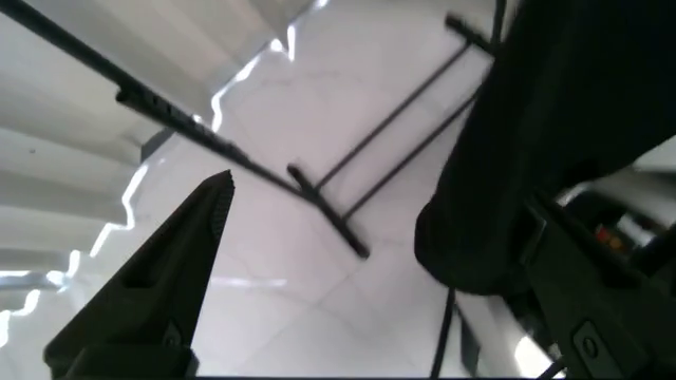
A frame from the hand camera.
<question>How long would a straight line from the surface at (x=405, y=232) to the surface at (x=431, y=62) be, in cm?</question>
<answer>I get 59.8 centimeters.</answer>
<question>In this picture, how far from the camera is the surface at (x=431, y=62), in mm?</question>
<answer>Somewhere near 1181 millimeters.</answer>
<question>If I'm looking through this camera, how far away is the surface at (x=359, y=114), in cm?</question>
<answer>Looks like 121.9 centimeters.</answer>
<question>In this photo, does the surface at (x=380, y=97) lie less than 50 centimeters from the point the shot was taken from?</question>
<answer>no</answer>
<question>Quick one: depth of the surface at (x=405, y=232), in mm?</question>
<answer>1059 millimeters, roughly.</answer>
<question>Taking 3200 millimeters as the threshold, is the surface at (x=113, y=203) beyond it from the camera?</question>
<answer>no</answer>
